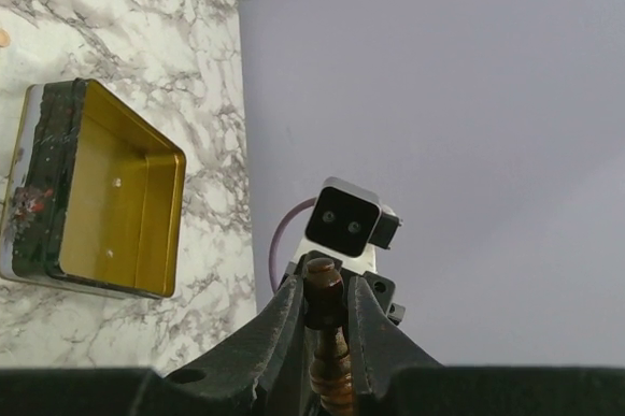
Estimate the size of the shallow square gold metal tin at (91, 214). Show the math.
Physical size ≈ 18.0 cm
Opposite edges: (82, 291), (106, 89)
Apparent size = sqrt((106 - 82)^2 + (291 - 89)^2) = 203 px
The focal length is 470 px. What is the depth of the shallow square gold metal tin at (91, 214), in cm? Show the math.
Depth = focal length * physical size / apparent size = 470 * 18.0 / 203 = 41.7 cm
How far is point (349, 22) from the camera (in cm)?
87.1
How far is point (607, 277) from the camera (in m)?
0.817
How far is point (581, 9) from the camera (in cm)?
80.3
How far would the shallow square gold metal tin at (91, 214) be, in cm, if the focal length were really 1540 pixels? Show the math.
Depth = focal length * physical size / apparent size = 1540 * 18.0 / 203 = 136.6 cm
